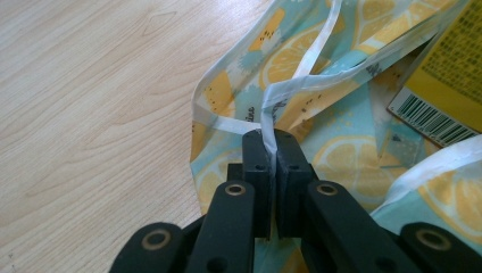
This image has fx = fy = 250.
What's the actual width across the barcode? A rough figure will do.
1 centimetre
